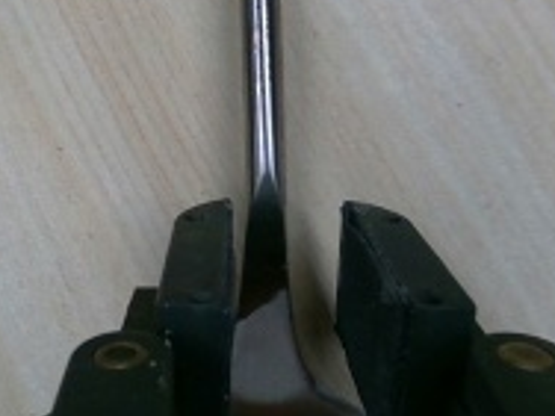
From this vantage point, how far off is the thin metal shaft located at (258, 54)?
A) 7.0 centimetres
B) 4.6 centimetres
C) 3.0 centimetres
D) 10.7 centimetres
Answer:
D)
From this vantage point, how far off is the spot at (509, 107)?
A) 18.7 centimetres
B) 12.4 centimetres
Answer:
B)
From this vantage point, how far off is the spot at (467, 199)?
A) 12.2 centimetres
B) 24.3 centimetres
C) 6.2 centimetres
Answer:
A)
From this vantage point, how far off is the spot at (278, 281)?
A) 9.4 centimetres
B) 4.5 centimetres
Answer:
A)
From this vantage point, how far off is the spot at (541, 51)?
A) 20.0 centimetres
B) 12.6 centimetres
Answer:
B)
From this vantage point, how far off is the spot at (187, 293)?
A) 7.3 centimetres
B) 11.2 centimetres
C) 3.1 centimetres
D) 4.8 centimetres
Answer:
A)
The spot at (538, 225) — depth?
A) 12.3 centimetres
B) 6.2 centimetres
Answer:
A)
